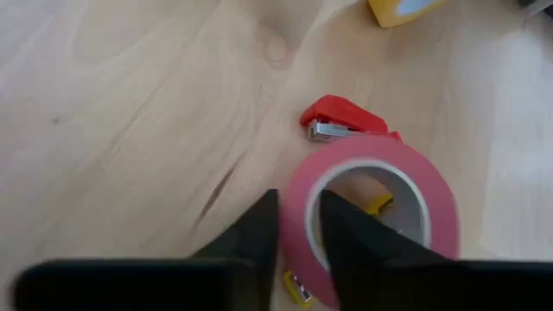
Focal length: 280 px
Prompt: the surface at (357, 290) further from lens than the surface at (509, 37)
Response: No.

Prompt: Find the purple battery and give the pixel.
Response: No purple battery visible.

